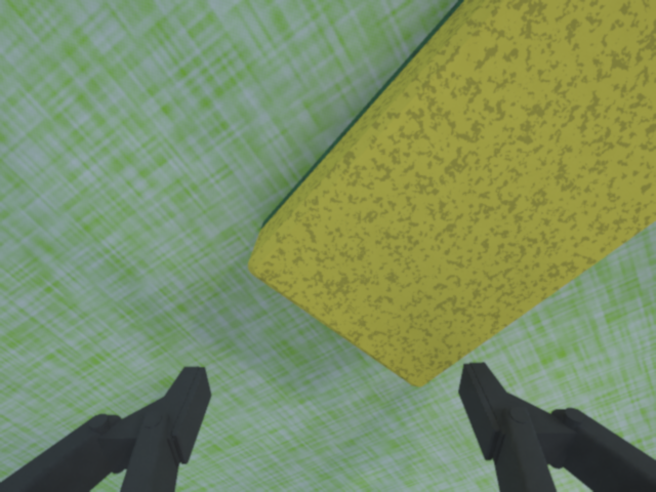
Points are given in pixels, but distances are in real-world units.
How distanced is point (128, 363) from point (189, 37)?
11.4 cm

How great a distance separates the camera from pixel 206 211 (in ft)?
0.354

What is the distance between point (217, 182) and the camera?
10.4 centimetres

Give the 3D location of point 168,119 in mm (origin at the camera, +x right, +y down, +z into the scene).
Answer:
(-42, -34, 96)

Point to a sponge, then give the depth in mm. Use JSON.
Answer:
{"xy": [475, 180], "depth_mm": 77}

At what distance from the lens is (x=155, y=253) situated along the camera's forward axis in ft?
0.375

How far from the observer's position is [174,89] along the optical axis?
92 millimetres

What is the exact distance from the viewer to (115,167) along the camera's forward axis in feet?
0.333

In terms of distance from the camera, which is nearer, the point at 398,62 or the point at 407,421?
the point at 398,62

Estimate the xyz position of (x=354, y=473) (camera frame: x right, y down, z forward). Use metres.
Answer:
(0.012, 0.107, 0.169)

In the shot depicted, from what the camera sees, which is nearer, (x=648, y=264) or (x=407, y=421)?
(x=648, y=264)

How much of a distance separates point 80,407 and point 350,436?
0.112m

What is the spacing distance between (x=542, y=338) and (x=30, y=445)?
0.711 feet

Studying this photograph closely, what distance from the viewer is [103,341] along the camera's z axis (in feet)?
0.428

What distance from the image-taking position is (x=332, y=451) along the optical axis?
0.529ft

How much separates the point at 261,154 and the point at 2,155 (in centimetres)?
7.2

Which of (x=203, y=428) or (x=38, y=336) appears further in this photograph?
(x=203, y=428)

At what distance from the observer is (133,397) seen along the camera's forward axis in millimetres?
144
